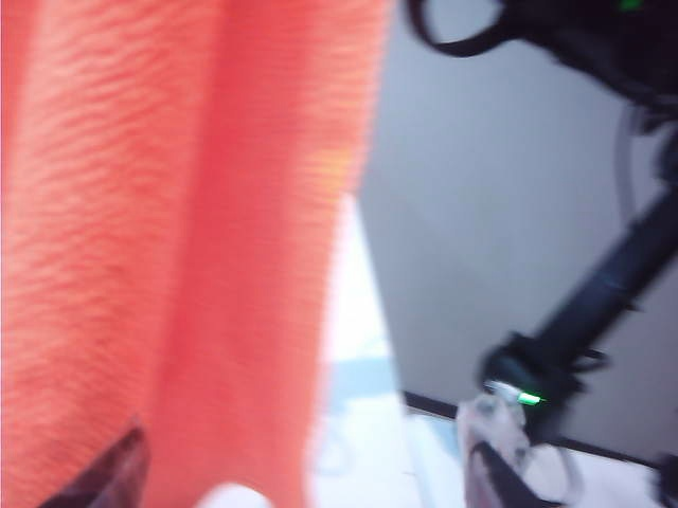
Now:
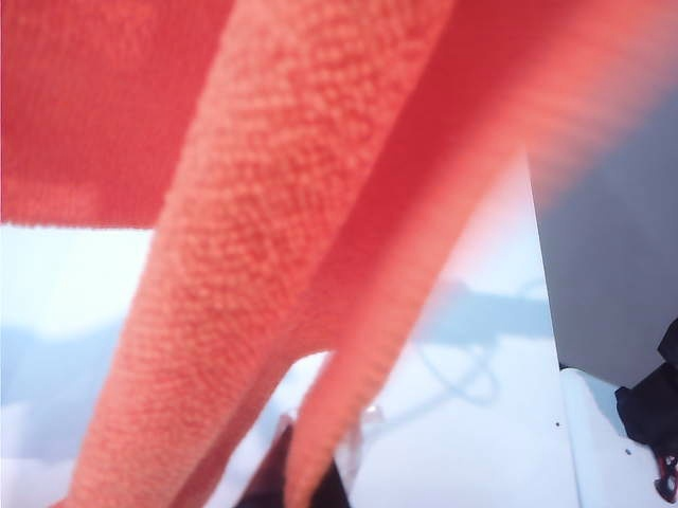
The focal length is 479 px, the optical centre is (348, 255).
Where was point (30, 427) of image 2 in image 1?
out of view
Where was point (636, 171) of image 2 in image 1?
[449, 225]
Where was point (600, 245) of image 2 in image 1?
[434, 290]
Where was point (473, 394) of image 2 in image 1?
[327, 466]
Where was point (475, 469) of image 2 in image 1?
out of view
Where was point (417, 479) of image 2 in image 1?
out of view
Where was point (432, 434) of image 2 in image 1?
out of view
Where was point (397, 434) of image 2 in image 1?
out of view
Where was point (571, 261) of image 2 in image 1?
[415, 308]
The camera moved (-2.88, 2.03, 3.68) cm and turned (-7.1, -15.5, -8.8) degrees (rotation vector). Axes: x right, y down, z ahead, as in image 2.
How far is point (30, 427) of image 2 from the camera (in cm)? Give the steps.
Match in image 1: out of view, so can't triangulate
Estimated depth ≈ 24.9 cm
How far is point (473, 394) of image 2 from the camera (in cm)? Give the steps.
Match in image 1: (327, 466)
Lens distortion: small
Without the rotation = (327, 466) rotated by (7.1, 15.5, 8.8) degrees = (429, 406)
Shift in x = 429 − 473 = -44 px
Pixels from centre = 429 − 348 = 81 px
Depth = (focal length × move right − pixels from centre × move ahead) / shift = (479 × (-2.88) − 81 × 3.68) / (-44) = (-1379.52 − 298.08) / (-44) = -1677.6 / (-44) = 38.1 cm
